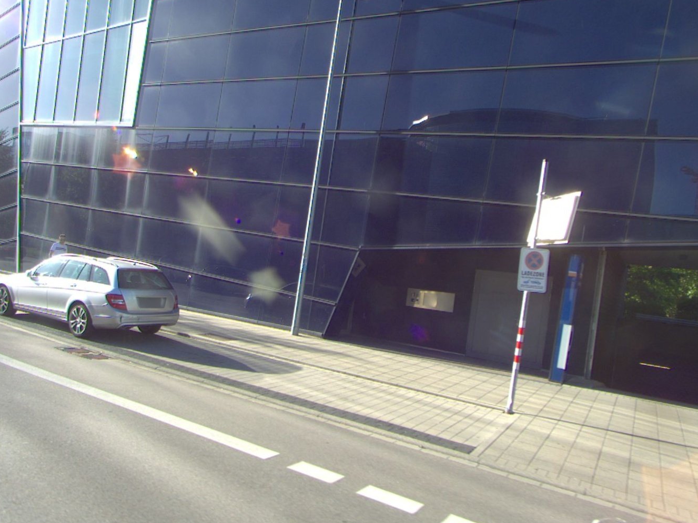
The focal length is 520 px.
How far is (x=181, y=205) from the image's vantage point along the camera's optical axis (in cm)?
1564

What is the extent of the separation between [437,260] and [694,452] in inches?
300

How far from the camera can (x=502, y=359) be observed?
12513 mm

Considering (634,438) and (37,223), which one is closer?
(634,438)

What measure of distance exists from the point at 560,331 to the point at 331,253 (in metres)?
5.43

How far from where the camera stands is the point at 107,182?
17324mm

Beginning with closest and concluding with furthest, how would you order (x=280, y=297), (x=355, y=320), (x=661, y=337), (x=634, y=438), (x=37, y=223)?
(x=634, y=438)
(x=280, y=297)
(x=355, y=320)
(x=37, y=223)
(x=661, y=337)

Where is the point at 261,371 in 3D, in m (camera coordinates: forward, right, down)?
(8.25, -1.42, 1.71)

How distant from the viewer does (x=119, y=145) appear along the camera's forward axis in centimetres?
1731

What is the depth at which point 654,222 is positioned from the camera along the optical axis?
9562 millimetres

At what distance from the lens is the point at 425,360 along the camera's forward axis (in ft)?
36.2

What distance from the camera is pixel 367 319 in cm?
1434

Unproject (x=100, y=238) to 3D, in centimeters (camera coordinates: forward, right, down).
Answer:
(1736, -847, -76)

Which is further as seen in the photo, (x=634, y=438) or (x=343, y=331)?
(x=343, y=331)

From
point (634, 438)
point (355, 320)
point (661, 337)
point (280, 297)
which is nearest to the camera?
point (634, 438)

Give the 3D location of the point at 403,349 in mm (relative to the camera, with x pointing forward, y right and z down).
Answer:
(12418, 1301, 2038)

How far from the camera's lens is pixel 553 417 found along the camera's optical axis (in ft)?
24.4

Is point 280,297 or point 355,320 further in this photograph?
point 355,320

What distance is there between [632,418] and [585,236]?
11.5 ft

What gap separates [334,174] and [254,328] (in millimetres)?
4161

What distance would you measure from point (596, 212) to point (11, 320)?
11.5m

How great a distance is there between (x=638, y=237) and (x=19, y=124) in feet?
71.5

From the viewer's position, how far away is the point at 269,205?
45.5ft
